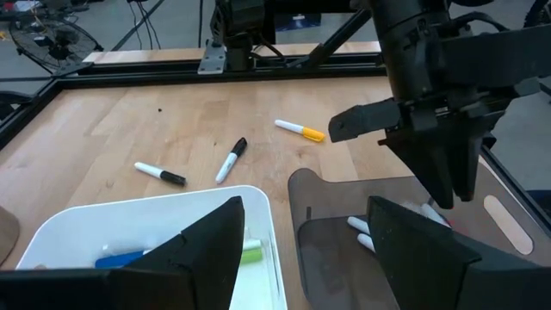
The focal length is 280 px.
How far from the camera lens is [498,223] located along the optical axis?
30.1 cm

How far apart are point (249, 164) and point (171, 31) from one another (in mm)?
2985

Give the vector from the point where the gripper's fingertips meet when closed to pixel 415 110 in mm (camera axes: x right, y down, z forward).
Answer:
(95, -55, 103)

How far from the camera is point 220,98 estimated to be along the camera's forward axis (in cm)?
52.0

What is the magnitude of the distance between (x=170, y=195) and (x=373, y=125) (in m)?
0.183

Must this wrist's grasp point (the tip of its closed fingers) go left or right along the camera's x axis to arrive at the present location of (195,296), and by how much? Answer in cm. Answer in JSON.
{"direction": "left", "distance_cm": 2.8}

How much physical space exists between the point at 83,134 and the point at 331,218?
41.7 cm

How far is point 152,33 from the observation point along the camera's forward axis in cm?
288.9

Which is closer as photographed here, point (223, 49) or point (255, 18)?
point (255, 18)

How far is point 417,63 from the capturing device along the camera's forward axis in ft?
0.684

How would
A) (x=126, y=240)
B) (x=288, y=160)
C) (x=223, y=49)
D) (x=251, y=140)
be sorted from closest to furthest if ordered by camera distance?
1. (x=126, y=240)
2. (x=288, y=160)
3. (x=251, y=140)
4. (x=223, y=49)

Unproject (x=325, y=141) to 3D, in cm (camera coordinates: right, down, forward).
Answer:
(7.3, -2.4, 42.6)

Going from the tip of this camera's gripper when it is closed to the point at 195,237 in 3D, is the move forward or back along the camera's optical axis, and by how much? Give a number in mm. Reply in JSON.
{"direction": "back", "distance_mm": 37}

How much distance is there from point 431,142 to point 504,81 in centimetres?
6.4

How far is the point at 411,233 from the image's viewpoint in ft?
0.249

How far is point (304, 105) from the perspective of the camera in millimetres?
497

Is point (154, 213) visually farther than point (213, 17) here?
No

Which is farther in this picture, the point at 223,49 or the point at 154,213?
the point at 223,49

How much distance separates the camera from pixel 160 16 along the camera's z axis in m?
3.222

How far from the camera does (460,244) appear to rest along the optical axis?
66 mm

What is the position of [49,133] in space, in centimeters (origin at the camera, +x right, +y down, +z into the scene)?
(-37.8, -3.9, 45.6)

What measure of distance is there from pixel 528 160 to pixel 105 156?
193.3 centimetres

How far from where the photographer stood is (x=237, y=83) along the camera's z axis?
556 mm

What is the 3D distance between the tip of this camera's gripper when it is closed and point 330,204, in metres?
0.205

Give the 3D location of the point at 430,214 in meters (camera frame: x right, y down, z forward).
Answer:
(0.170, 0.063, 0.307)

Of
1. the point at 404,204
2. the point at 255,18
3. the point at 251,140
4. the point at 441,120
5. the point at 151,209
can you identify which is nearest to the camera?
the point at 441,120

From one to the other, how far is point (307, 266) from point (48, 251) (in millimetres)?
231
